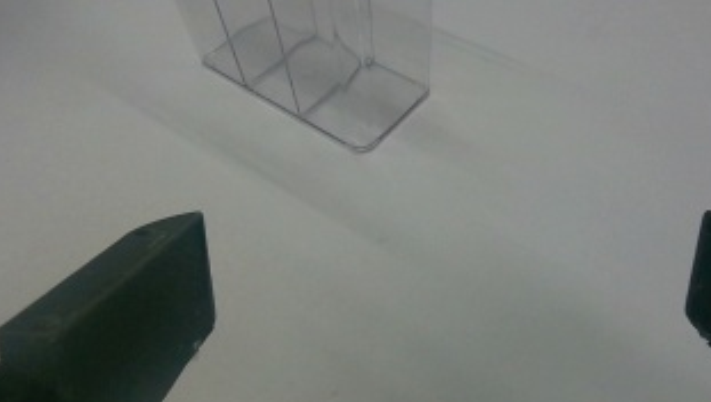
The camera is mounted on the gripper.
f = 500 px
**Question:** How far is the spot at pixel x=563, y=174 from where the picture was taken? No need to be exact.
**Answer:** 222 mm

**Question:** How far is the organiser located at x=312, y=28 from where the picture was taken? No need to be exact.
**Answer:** 199 mm

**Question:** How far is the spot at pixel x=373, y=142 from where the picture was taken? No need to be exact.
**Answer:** 246 mm

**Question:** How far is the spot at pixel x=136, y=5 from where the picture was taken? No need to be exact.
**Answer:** 341 mm

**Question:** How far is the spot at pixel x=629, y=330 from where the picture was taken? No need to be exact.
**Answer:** 177 mm

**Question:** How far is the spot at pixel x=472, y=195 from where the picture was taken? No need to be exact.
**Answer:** 221 mm

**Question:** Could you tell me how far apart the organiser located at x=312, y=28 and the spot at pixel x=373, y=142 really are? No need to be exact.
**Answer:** 67 mm

